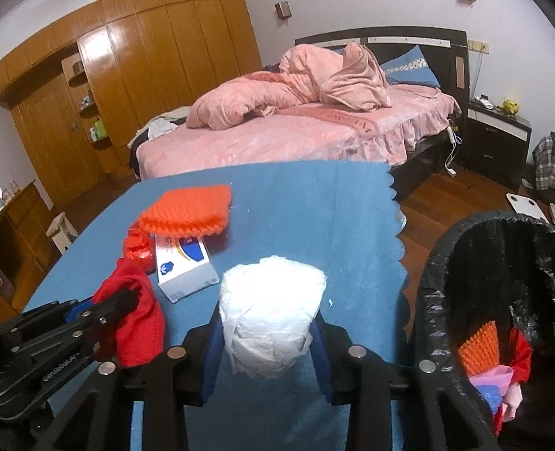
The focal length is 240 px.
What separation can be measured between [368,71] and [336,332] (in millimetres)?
1117

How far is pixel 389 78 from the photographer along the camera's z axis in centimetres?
143.5

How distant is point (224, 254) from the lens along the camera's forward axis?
26.1 centimetres

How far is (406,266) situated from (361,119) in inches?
22.52

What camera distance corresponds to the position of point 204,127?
1139 millimetres

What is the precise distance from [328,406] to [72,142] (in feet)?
12.234

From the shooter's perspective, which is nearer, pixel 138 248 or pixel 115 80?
pixel 138 248

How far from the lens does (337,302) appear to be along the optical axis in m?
0.188

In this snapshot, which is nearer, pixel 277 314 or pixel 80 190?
pixel 277 314

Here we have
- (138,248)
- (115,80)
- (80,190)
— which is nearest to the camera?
(138,248)

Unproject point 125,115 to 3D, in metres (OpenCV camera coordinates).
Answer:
(-1.804, -1.387, 2.278)

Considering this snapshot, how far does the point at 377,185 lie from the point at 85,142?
357.8 cm

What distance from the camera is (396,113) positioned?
89.6 cm

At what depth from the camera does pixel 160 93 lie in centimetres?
242.2

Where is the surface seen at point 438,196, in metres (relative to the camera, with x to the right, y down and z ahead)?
(0.867, -0.171, 1.086)

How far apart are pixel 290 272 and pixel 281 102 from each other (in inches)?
45.00

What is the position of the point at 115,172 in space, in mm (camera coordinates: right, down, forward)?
(-2112, -741, 2605)

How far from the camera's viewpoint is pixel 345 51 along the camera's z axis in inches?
33.00

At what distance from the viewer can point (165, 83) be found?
2.402 meters

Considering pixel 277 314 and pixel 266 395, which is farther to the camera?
pixel 266 395

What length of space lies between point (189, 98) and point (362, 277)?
325.4cm

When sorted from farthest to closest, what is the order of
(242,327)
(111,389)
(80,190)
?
(80,190) → (242,327) → (111,389)

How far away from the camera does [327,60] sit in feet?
3.223
